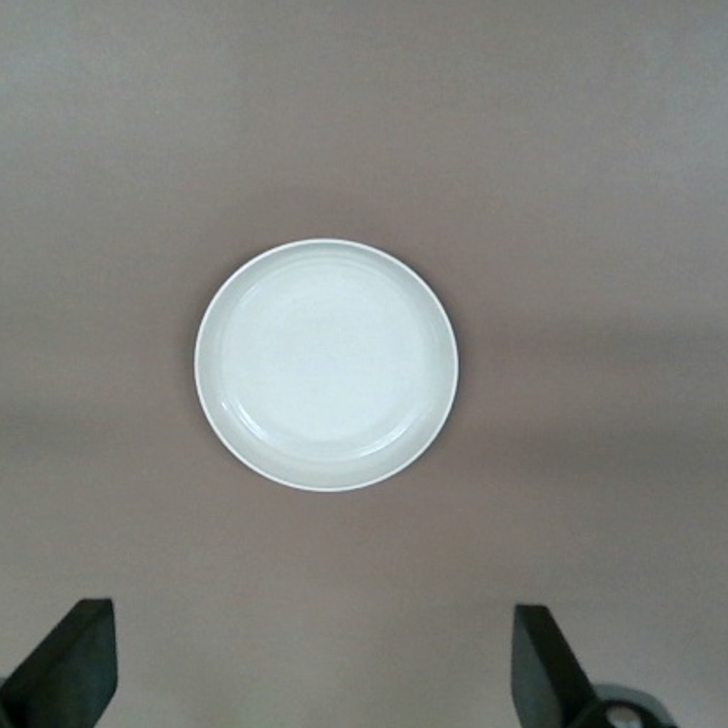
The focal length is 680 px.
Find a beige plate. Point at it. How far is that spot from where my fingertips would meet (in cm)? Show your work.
Where the fingertips would meet: at (320, 618), depth ≈ 16.4 cm
Beige plate: at (328, 363), depth ≈ 52.9 cm
Forward = object depth - fingertip depth = 52.9 - 16.4 = 36.5 cm
Right of the fingertips ≈ -1.8 cm
Down from the fingertips ≈ -6.7 cm
Total distance = sqrt(forward^2 + right^2 + down^2) = sqrt(36.5^2 + (-1.8)^2 + (-6.7)^2) = 37.2 cm
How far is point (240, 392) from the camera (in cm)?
53.2
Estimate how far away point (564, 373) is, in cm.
53.7
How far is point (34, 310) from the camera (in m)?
0.52
